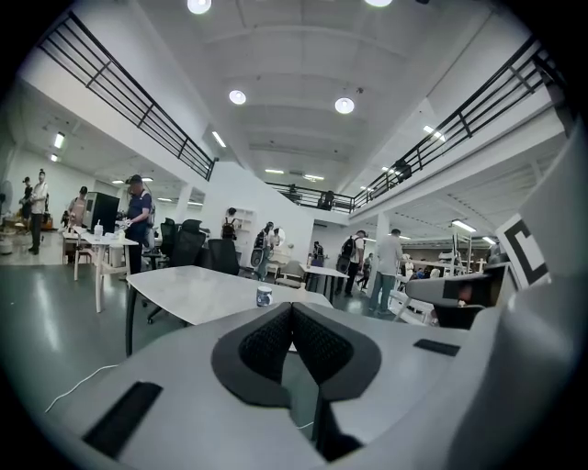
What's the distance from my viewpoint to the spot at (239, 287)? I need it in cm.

roughly 83.6 cm

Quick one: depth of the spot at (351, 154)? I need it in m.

roughly 5.951 m

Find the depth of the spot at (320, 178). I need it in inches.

roughly 322.0 in

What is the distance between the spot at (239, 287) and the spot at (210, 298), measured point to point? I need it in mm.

roughly 249 mm

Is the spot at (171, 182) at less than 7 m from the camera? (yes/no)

yes

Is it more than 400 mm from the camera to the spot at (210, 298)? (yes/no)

yes

